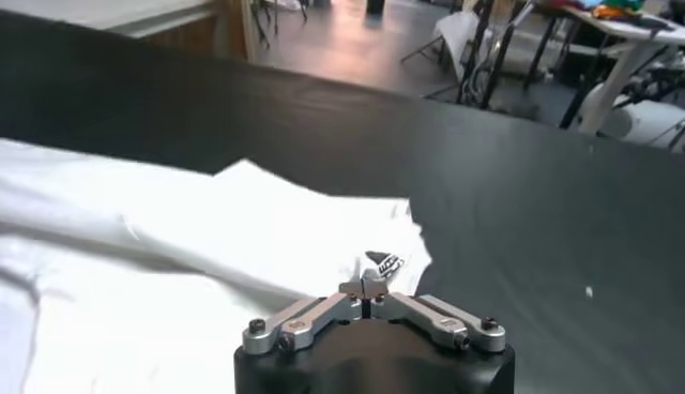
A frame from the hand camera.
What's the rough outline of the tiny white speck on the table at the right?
small and roughly oval

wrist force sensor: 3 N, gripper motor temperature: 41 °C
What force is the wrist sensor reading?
The wrist force sensor reads 3 N.

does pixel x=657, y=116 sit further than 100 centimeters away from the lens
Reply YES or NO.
YES.

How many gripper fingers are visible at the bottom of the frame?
two

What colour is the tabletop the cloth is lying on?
The tabletop is black.

